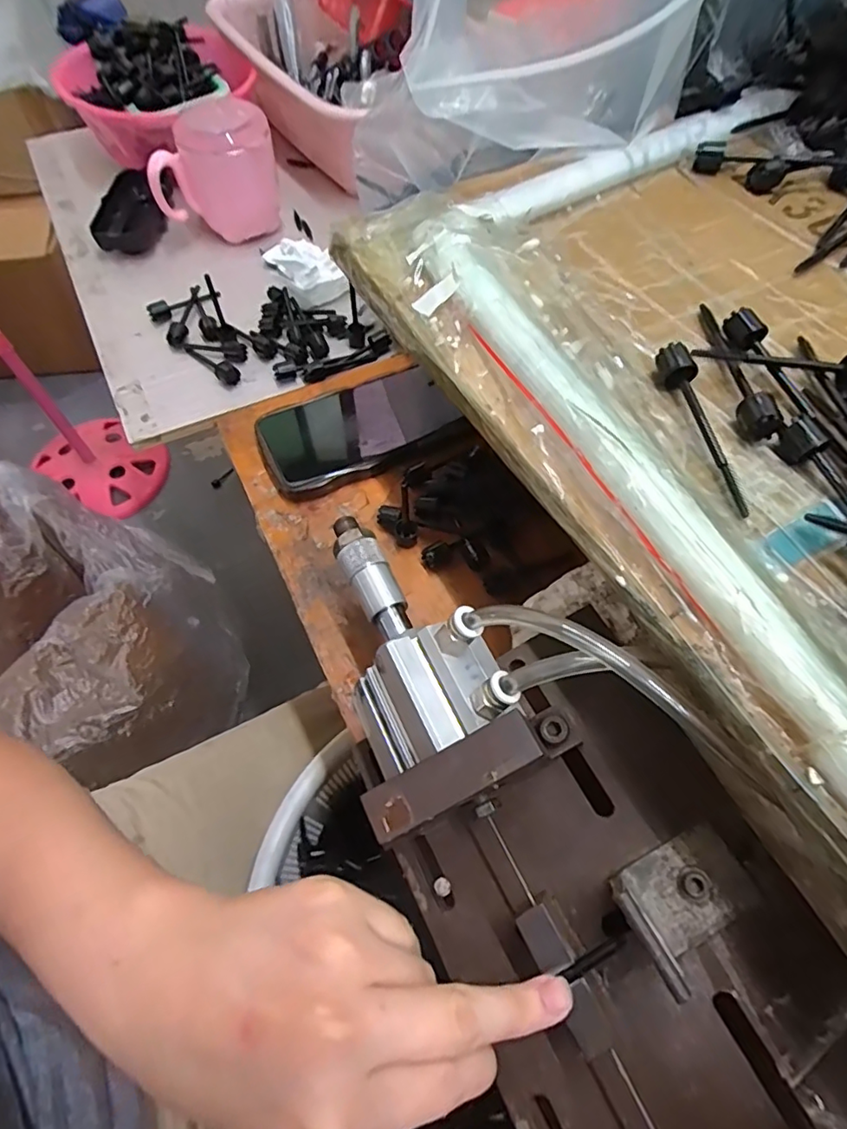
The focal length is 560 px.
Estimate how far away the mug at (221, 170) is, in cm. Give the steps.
Opposite edges: (232, 95), (232, 244)
Actual span ≈ 13.7 cm
Apparent span = 244 - 95 = 149 px
Depth = focal length * actual span / apparent span = 560 * 13.7 / 149 = 51.5 cm
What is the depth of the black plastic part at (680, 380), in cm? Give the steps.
Opposite edges: (663, 347), (748, 517)
Actual span ≈ 8.1 cm
Apparent span = sqrt((748 - 663)^2 + (517 - 347)^2) = 190 px
Depth = focal length * actual span / apparent span = 560 * 8.1 / 190 = 23.9 cm
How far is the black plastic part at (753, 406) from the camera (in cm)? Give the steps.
Opposite edges: (702, 304), (764, 440)
Actual span ≈ 6.9 cm
Apparent span = sqrt((764 - 702)^2 + (440 - 304)^2) = 149 px
Depth = focal length * actual span / apparent span = 560 * 6.9 / 149 = 25.9 cm
